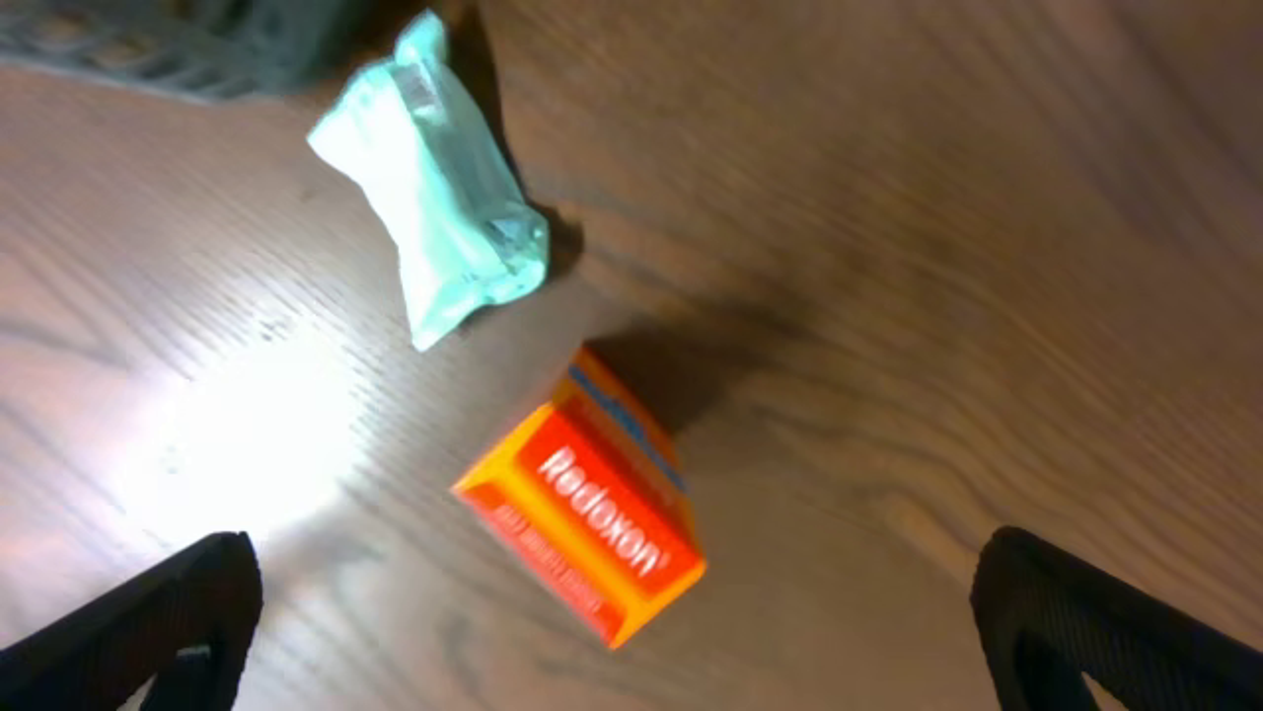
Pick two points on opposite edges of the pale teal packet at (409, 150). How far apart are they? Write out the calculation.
Actual size ≈ 11.4 cm
Endpoints: (366, 68), (489, 302)
Size in the image = √((489 - 366)² + (302 - 68)²) = 264 px
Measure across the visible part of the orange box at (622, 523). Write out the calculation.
Actual size ≈ 6.7 cm
Endpoints: (522, 423), (687, 588)
Size in the image = √((687 - 522)² + (588 - 423)²) = 233 px
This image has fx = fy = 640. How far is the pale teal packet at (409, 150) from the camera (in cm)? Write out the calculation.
Distance from the camera = focal length · actual size / size in the image = 640 · 11.4 / 264 = 27.6 cm
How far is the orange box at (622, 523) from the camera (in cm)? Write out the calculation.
Distance from the camera = focal length · actual size / size in the image = 640 · 6.7 / 233 = 18.4 cm
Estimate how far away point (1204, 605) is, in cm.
33.9
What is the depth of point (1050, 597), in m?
0.078
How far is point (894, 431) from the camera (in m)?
0.327
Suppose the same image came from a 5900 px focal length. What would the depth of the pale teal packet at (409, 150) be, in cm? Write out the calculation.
Distance from the camera = focal length · actual size / size in the image = 5900 · 11.4 / 264 = 254.8 cm
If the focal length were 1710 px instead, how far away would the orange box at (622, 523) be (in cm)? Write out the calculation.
Distance from the camera = focal length · actual size / size in the image = 1710 · 6.7 / 233 = 49.2 cm
